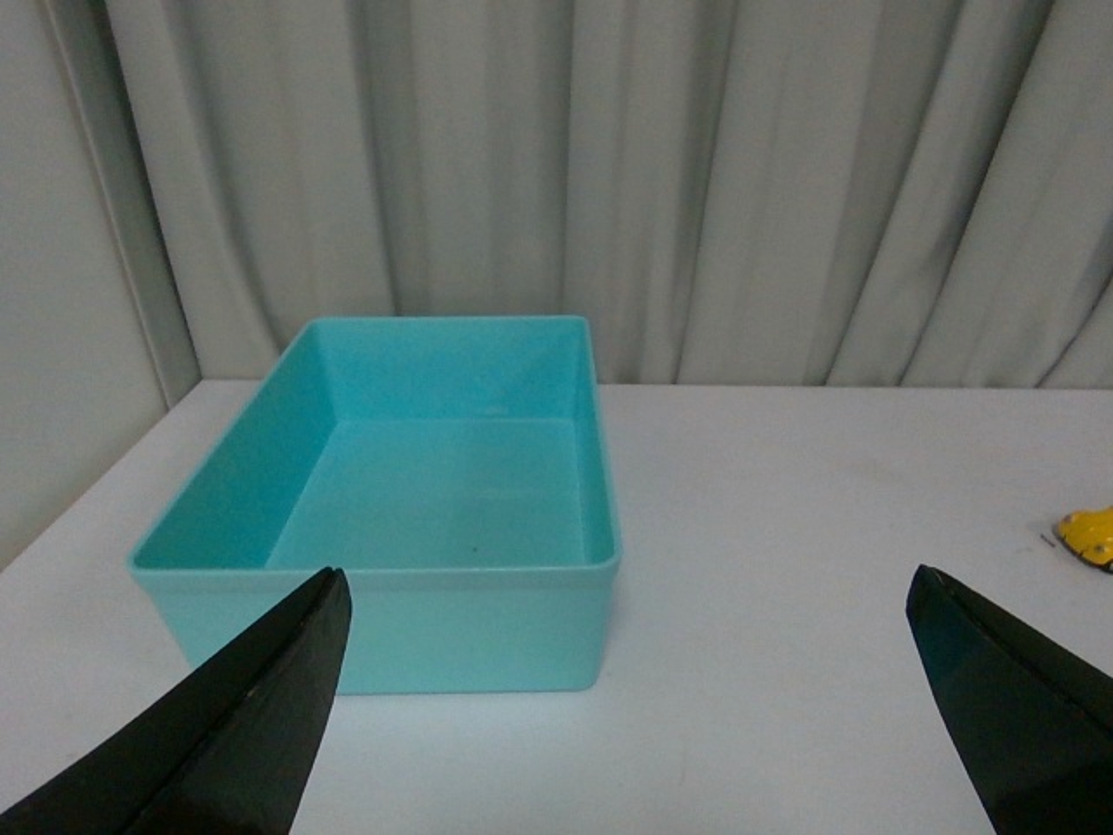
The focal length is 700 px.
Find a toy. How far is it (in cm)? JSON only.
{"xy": [1093, 536], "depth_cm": 48.2}
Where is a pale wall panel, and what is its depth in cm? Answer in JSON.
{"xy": [54, 294], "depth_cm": 51.8}
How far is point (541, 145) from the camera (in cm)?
56.3
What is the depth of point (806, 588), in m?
0.470
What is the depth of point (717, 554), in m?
0.499
